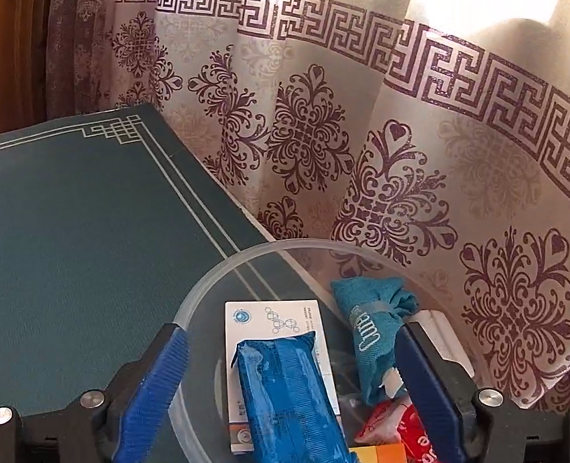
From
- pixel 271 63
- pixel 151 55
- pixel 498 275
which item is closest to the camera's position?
pixel 498 275

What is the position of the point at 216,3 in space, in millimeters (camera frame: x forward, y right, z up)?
(365, -88, 288)

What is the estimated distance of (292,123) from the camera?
14.17 inches

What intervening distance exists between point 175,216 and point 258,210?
0.087 m

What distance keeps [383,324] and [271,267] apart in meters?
0.094

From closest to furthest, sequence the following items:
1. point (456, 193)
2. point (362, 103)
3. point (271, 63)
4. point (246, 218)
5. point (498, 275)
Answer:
point (498, 275), point (456, 193), point (271, 63), point (362, 103), point (246, 218)

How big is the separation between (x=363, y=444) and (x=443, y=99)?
8.68 inches

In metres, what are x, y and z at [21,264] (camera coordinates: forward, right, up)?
(0.221, -0.212, -0.026)

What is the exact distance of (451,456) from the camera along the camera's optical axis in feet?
0.201

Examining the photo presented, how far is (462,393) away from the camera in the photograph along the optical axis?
72 millimetres

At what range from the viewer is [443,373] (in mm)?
81

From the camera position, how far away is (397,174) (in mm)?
239

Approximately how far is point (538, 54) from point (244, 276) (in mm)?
253

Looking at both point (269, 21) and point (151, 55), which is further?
point (151, 55)

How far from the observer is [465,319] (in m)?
0.251

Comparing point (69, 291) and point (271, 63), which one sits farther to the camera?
point (271, 63)

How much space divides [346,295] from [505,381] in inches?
5.39

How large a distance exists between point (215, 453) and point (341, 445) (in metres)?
0.062

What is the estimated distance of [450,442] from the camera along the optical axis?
6.4 centimetres

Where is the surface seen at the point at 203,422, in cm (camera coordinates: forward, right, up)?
(16.0, -4.3, -10.0)

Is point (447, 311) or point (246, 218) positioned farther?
point (246, 218)

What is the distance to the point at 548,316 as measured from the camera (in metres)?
0.159

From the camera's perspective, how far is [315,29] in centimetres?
29.6
